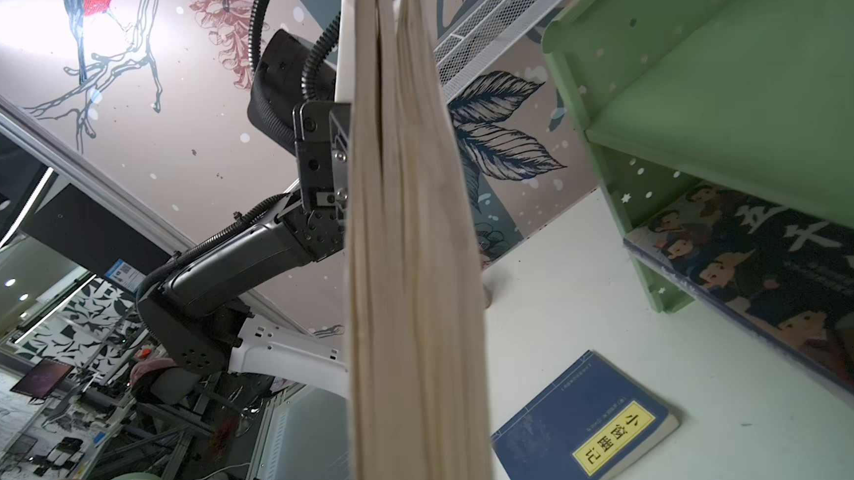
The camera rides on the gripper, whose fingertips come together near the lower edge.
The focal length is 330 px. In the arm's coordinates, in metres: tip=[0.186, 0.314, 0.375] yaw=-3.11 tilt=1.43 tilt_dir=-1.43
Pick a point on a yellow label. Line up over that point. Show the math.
Yellow label: at (635, 418)
Going straight down, the gripper lands: below the image
Offset right in the image ≈ 0.069 m
Offset up in the image ≈ 0.169 m
Image right, in the arm's axes = (cos(yaw), sin(yaw)) = (cos(-3.11), sin(-3.11)) = (-1.000, -0.032)
Image up, in the arm's axes = (-sin(yaw), cos(yaw)) = (0.032, -1.000)
Move = offset right * image right + offset up * image up = 0.069 * (-1.000, -0.032) + 0.169 * (0.032, -1.000) = (-0.064, -0.171) m
Target = tip + move = (0.186, 0.314) + (-0.064, -0.171) = (0.122, 0.143) m
Length of the move = sqrt((-0.064)^2 + (-0.171)^2) = 0.183 m
Lined up before the move (within 0.02 m)? 0.183 >= 0.02, so no
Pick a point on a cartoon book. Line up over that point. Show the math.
Cartoon book: at (783, 268)
Going straight down, the gripper lands: below the image
Offset right in the image ≈ 0.204 m
Offset up in the image ≈ 0.159 m
Image right, in the arm's axes = (cos(yaw), sin(yaw)) = (cos(-3.11), sin(-3.11)) = (-1.000, -0.032)
Image up, in the arm's axes = (-sin(yaw), cos(yaw)) = (0.032, -1.000)
Move = offset right * image right + offset up * image up = 0.204 * (-1.000, -0.032) + 0.159 * (0.032, -1.000) = (-0.199, -0.166) m
Target = tip + move = (0.186, 0.314) + (-0.199, -0.166) = (-0.013, 0.148) m
Length of the move = sqrt((-0.199)^2 + (-0.166)^2) = 0.259 m
Lined up before the move (within 0.02 m)? 0.259 >= 0.02, so no
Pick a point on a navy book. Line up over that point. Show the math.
Navy book: at (592, 422)
Going straight down, the gripper lands: below the image
Offset right in the image ≈ 0.027 m
Offset up in the image ≈ 0.183 m
Image right, in the arm's axes = (cos(yaw), sin(yaw)) = (cos(-3.11), sin(-3.11)) = (-1.000, -0.032)
Image up, in the arm's axes = (-sin(yaw), cos(yaw)) = (0.032, -1.000)
Move = offset right * image right + offset up * image up = 0.027 * (-1.000, -0.032) + 0.183 * (0.032, -1.000) = (-0.021, -0.184) m
Target = tip + move = (0.186, 0.314) + (-0.021, -0.184) = (0.165, 0.130) m
Length of the move = sqrt((-0.021)^2 + (-0.184)^2) = 0.185 m
Lined up before the move (within 0.02 m)? 0.185 >= 0.02, so no
